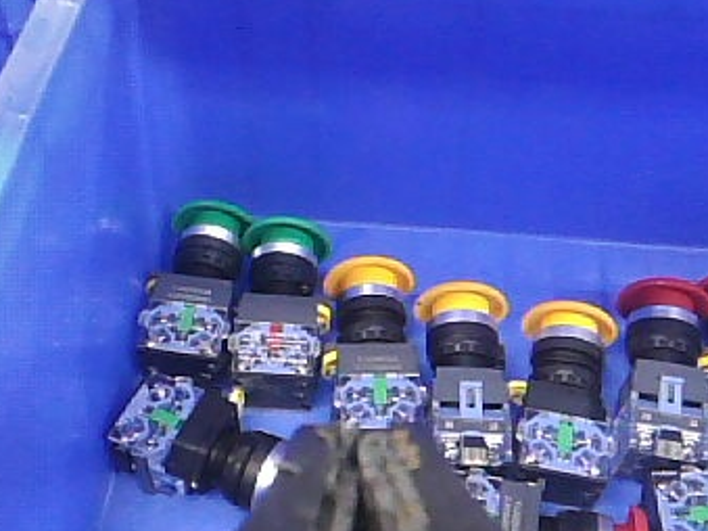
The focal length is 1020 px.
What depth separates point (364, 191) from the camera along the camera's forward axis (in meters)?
0.459

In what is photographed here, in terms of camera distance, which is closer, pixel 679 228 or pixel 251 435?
pixel 251 435

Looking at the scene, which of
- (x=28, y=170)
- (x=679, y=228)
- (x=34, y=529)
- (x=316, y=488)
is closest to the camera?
(x=316, y=488)

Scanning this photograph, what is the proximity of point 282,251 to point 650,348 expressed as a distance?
0.502 feet

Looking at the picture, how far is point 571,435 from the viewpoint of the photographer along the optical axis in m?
0.383

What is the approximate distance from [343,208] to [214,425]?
132 millimetres

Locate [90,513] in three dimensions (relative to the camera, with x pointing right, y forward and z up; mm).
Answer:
(-95, 371, -89)

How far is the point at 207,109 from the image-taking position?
1.398ft

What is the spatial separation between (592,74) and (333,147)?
0.368 feet

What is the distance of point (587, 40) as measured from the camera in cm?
38.7

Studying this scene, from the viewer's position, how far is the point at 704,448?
379 millimetres

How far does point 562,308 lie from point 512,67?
98 millimetres

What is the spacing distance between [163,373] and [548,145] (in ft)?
0.604

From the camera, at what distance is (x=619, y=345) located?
427 mm

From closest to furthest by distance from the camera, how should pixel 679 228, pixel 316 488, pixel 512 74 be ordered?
1. pixel 316 488
2. pixel 512 74
3. pixel 679 228

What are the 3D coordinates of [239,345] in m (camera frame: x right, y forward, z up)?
(-0.045, 0.402, -0.032)

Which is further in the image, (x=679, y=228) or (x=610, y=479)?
(x=679, y=228)

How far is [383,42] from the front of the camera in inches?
15.58

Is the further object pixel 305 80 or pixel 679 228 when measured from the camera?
pixel 679 228

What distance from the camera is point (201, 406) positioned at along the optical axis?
1.260 feet

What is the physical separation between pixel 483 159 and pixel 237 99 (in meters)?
0.108

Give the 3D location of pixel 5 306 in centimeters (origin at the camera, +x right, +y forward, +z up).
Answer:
(-9.6, 28.3, -1.1)

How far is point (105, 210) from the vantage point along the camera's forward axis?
36.7 cm
